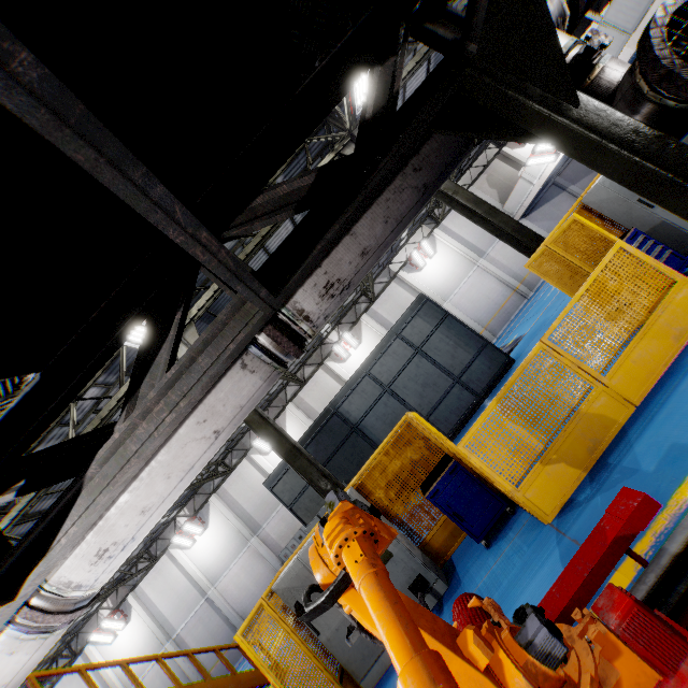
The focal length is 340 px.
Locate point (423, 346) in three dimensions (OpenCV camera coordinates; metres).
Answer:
(3.17, 0.11, 13.82)

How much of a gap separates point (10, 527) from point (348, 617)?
36.8 ft

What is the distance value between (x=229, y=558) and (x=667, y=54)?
2721 centimetres

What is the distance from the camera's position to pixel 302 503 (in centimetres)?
1323

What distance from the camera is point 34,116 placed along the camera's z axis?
639 millimetres

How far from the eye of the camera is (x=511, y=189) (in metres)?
24.8

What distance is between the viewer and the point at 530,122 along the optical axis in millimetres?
1893

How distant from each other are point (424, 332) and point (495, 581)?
393 inches

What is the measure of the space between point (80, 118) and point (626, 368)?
6182 mm

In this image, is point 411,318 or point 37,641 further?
point 411,318

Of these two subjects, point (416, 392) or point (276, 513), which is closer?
point (416, 392)

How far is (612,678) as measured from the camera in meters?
2.02

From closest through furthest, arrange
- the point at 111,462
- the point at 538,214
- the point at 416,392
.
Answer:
the point at 111,462 < the point at 416,392 < the point at 538,214

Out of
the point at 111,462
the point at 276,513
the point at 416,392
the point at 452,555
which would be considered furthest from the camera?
the point at 276,513

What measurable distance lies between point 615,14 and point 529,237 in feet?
37.1

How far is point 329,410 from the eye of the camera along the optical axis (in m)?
13.7

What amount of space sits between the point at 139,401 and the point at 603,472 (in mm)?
5240

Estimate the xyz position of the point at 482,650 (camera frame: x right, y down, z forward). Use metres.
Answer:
(0.74, 1.64, 1.84)

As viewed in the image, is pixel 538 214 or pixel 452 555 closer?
pixel 452 555

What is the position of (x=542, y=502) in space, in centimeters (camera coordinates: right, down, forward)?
(268, 215, 466)

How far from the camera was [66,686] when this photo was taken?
22.0 m

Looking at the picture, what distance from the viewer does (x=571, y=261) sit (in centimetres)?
624

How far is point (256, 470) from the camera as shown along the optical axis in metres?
23.2
